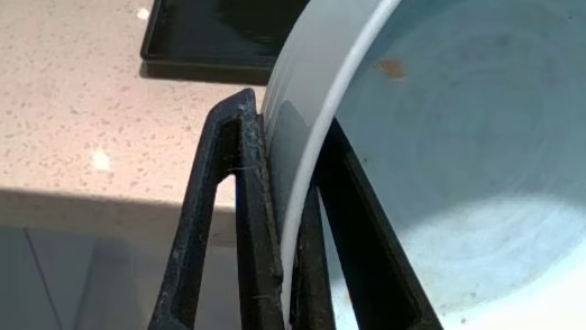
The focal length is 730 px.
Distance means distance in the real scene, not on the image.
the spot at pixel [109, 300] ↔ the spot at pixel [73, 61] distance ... 85.1 centimeters
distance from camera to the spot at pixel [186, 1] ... 49.2 centimeters
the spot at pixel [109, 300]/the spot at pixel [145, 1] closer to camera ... The spot at pixel [145, 1]
